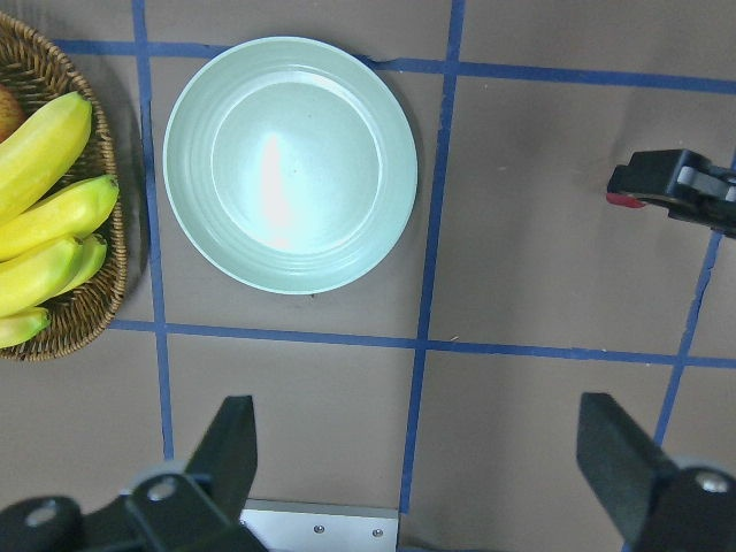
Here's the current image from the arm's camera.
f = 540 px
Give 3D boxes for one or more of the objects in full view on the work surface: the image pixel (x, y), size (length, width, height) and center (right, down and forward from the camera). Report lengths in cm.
light green plate: [290, 166], [19.0, 18.8, 2.3], [-6.0, -8.3, 42.8] cm

